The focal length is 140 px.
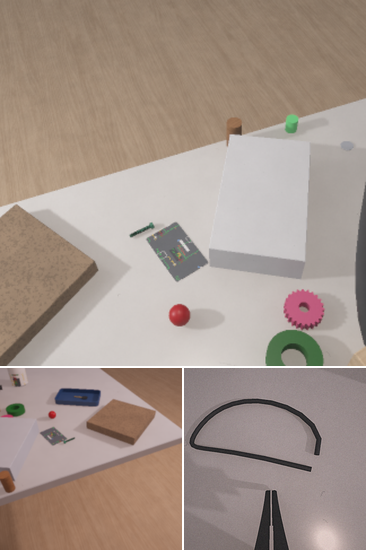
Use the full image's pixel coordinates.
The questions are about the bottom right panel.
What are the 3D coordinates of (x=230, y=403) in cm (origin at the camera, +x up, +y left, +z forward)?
(5.6, 4.5, 14.4)

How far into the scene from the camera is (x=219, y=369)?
159 mm

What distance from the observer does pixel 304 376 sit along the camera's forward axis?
141 mm

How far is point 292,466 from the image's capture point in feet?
0.407

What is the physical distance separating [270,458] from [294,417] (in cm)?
4.6

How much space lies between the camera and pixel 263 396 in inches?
5.68

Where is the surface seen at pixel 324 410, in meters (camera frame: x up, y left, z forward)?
(0.044, -0.045, 0.132)

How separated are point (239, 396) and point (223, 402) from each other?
0.019 metres

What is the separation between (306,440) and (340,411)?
4.0 centimetres

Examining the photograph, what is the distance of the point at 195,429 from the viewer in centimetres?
14.6

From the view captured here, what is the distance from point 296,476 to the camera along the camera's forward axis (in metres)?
0.126

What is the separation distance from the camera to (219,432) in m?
0.146

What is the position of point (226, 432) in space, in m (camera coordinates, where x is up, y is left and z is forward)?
(0.027, 0.050, 0.144)

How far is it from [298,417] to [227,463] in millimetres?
81

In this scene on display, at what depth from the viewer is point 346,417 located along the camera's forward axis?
12.8 cm

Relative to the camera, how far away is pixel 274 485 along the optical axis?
12.8cm

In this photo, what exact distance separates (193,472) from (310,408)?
13.1 centimetres
